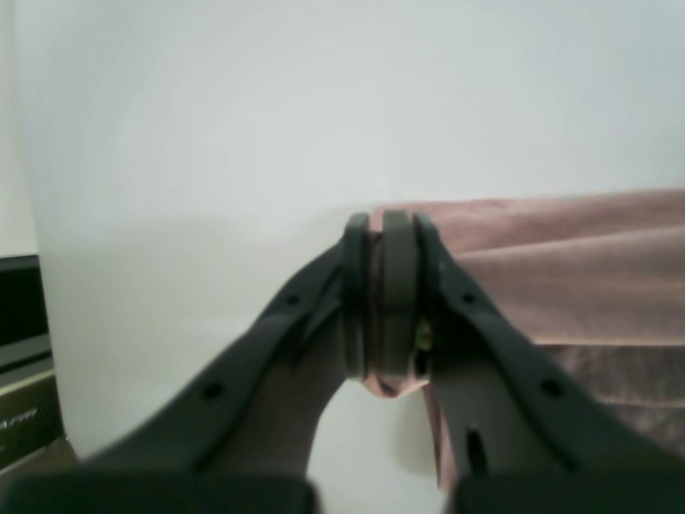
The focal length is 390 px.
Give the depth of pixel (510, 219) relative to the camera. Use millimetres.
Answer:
Roughly 171 millimetres
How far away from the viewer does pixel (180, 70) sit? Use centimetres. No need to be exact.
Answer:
Roughly 24 centimetres
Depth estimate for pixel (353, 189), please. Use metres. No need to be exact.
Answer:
Roughly 0.21 metres
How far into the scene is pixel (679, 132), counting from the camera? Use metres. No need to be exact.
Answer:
Roughly 0.15 metres
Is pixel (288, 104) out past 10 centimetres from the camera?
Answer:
Yes
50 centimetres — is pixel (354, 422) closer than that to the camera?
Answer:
Yes
